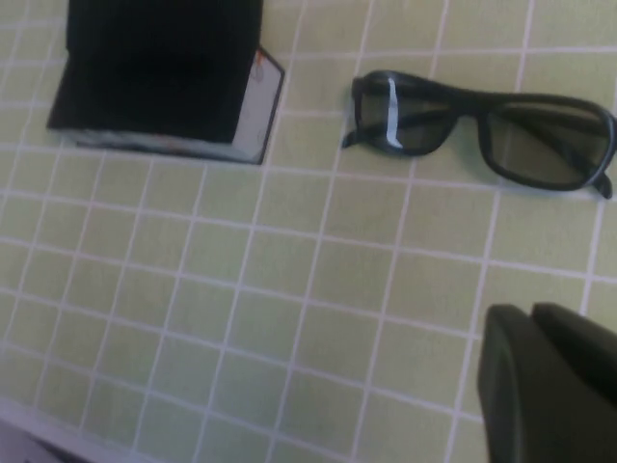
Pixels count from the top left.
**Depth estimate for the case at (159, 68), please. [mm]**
391

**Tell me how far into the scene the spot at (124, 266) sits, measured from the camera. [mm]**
417

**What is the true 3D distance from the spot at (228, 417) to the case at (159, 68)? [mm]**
231

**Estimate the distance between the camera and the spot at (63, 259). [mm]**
446

